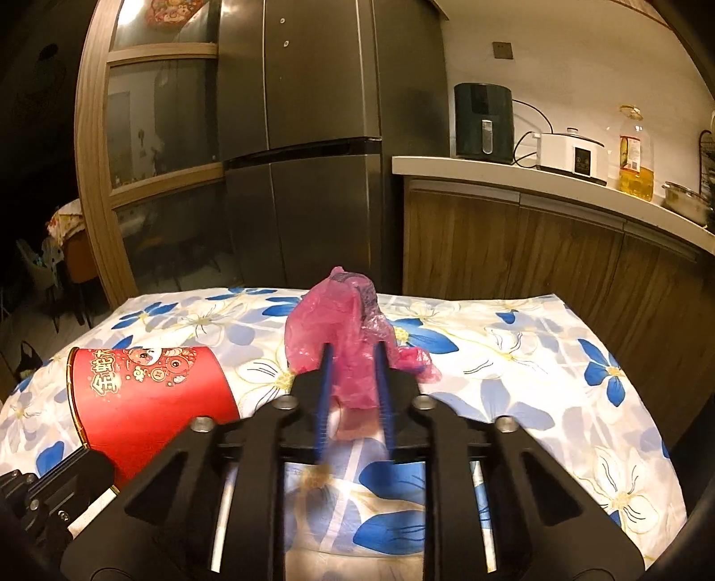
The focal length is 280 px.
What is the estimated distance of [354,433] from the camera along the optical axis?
6.20 inches

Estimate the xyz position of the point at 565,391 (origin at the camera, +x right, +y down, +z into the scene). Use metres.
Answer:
(0.189, 0.095, 0.174)

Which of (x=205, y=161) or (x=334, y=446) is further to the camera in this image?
(x=205, y=161)

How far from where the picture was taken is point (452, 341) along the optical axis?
0.831ft

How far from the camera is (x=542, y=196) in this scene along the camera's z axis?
1.649 ft

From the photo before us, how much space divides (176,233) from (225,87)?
0.64 meters

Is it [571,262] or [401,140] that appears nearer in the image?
[571,262]

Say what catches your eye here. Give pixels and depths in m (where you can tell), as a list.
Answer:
- rice cooker [577,157]
- air fryer [483,121]: 0.714 m
- crumpled pink plastic bag [344,340]: 0.136 m
- steel fridge [313,134]: 0.642 m
- oil bottle [635,152]
- wooden counter [536,183]: 0.485 m

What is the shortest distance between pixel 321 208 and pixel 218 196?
63.5cm

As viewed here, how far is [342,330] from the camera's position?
0.14m

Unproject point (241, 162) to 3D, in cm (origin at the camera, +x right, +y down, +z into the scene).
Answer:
(-42.1, -46.0, 88.6)

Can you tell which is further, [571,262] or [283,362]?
[571,262]

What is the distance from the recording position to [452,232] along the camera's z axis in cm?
68.4

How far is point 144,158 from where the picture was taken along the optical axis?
75.0 centimetres

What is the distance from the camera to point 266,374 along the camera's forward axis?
0.673 feet

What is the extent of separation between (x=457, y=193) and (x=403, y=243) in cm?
24.3

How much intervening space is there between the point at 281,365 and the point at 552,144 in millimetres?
939

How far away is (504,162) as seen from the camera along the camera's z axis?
0.76 metres
